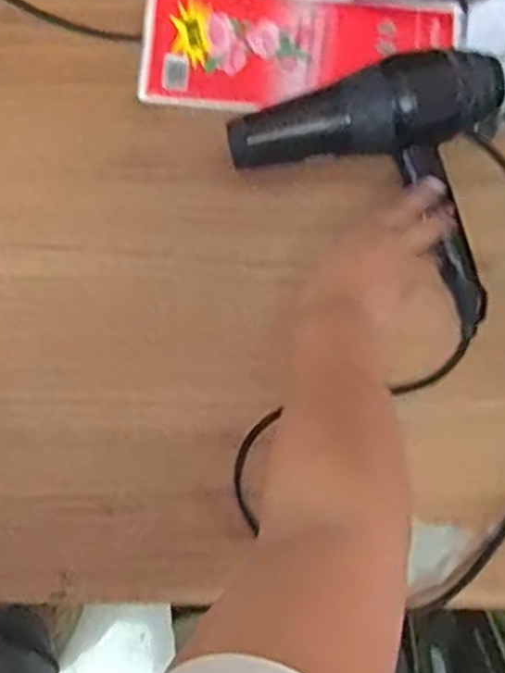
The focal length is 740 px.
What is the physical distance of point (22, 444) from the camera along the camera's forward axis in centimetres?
63.1

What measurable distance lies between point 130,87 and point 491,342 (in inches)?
16.42

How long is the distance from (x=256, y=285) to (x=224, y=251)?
4.4cm

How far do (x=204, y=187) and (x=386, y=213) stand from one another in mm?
193

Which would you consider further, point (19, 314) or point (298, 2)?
point (298, 2)

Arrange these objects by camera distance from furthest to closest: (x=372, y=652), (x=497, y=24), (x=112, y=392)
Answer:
(x=497, y=24)
(x=112, y=392)
(x=372, y=652)

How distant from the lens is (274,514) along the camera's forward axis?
0.38 metres

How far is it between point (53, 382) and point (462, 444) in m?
0.36

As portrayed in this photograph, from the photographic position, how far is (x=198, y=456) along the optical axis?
25.33 inches

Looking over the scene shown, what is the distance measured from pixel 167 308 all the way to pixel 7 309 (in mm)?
144

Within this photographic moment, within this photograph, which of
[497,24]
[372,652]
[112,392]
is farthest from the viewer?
[497,24]

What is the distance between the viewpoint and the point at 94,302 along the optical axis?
65.8 cm

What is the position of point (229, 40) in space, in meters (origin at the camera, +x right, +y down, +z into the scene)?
(-0.024, -0.289, 0.721)

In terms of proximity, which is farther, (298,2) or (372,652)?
(298,2)

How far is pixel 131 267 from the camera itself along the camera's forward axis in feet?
2.20

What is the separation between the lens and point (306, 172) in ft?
2.27

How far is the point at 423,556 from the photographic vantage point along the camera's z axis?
65.5 centimetres

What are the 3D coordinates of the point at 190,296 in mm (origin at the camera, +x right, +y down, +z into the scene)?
(-58, -36, 677)

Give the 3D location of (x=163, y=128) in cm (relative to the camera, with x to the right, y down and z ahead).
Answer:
(-8.7, -20.2, 71.4)

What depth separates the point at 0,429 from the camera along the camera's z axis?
2.072 ft

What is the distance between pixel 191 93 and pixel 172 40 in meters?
0.05

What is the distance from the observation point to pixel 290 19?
722 millimetres
